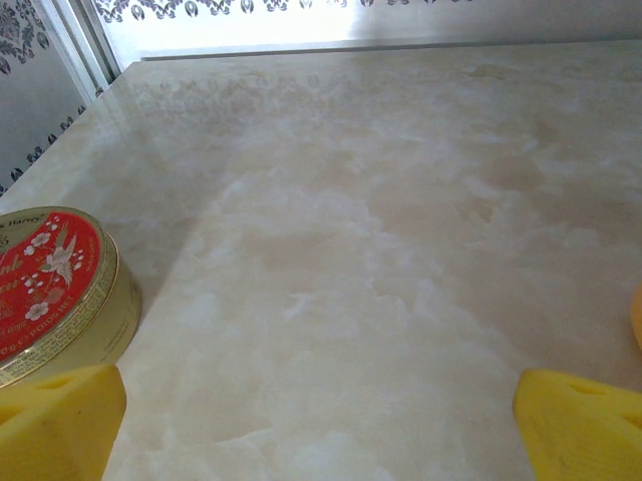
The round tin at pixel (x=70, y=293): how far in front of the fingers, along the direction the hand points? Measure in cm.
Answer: About 7 centimeters.
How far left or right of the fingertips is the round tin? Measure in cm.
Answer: Left by 10 centimeters.
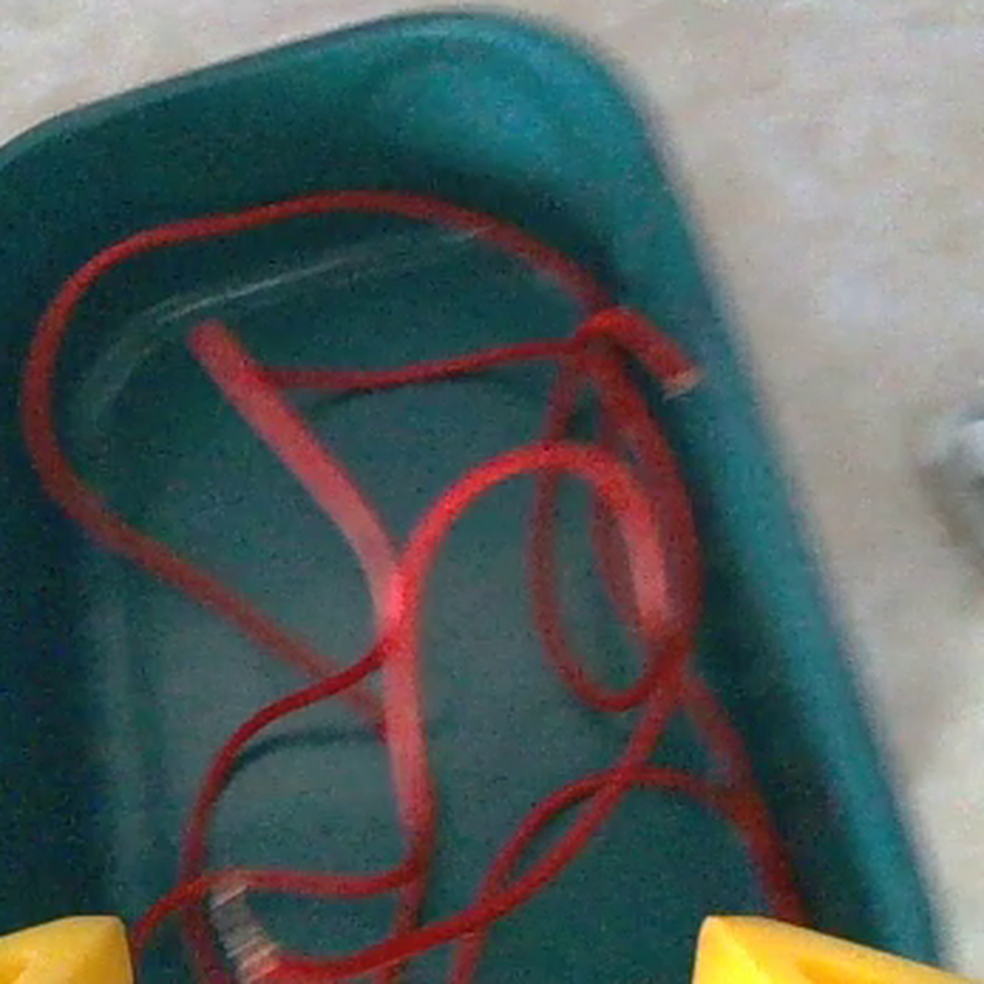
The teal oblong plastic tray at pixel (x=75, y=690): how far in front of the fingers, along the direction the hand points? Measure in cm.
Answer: About 15 centimeters.
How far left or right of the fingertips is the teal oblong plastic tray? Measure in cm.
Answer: Left by 8 centimeters.
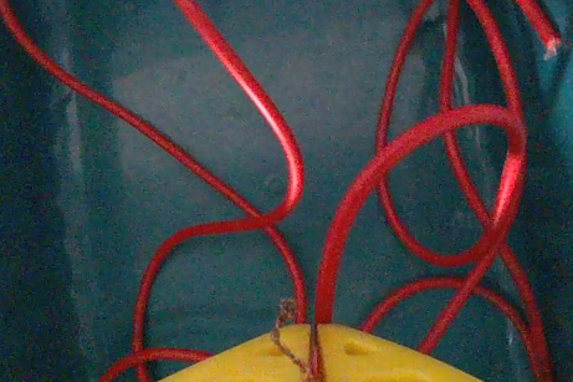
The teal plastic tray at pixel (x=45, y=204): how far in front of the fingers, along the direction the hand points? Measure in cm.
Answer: About 6 centimeters.
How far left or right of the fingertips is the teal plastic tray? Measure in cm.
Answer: Left by 8 centimeters.
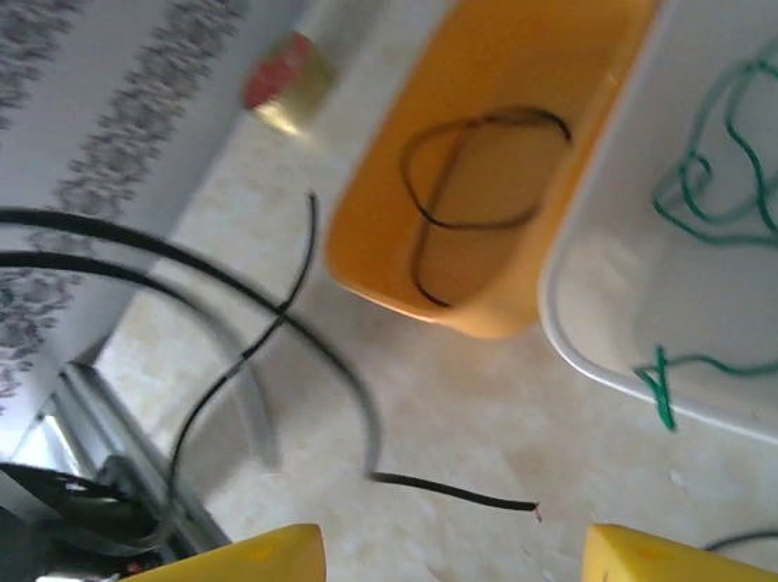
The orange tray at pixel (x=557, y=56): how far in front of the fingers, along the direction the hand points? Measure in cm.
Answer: About 38 centimeters.
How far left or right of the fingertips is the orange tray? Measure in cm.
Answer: Right by 8 centimeters.
